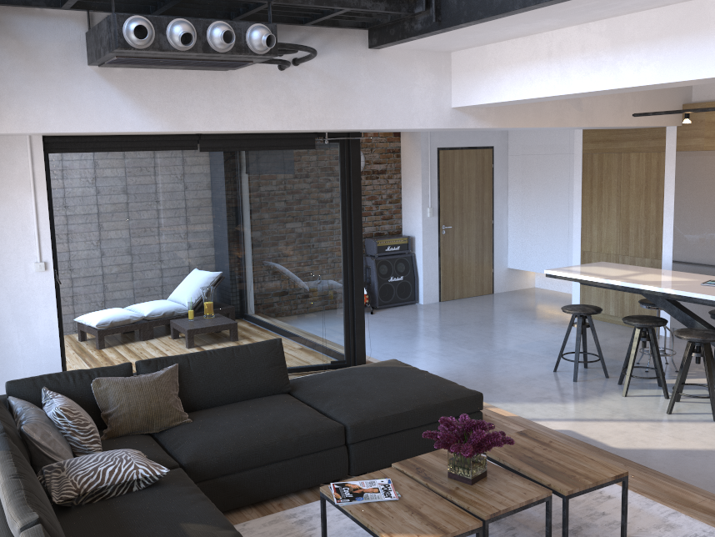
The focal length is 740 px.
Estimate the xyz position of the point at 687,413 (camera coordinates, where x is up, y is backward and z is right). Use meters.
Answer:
(-1.12, -5.83, 2.55)

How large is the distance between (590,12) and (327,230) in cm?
277

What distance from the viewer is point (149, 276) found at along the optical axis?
6.04 metres

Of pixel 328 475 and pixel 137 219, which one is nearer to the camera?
pixel 328 475

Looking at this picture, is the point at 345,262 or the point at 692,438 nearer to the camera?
the point at 692,438

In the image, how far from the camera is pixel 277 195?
6.22 metres

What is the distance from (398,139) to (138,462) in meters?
7.55

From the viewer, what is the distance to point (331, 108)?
219 inches

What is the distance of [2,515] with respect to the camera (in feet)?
8.75

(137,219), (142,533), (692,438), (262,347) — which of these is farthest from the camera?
(137,219)

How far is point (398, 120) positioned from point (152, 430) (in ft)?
10.3

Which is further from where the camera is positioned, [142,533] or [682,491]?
[682,491]

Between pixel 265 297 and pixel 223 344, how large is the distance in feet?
1.76

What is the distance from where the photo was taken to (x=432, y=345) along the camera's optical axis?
8019 millimetres

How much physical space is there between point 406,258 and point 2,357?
6124mm

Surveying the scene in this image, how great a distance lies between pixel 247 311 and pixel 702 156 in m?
4.85

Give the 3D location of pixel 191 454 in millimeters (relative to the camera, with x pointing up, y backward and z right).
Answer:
(-957, -3778, -855)

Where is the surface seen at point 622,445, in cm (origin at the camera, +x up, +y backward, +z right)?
(-123, -522, 184)

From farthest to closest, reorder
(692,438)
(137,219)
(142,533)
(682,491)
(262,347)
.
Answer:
(137,219), (692,438), (262,347), (682,491), (142,533)

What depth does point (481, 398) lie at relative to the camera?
185 inches

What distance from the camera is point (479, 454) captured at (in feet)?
11.2

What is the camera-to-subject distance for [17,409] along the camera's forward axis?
3716 mm

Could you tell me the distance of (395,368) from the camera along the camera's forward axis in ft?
16.8
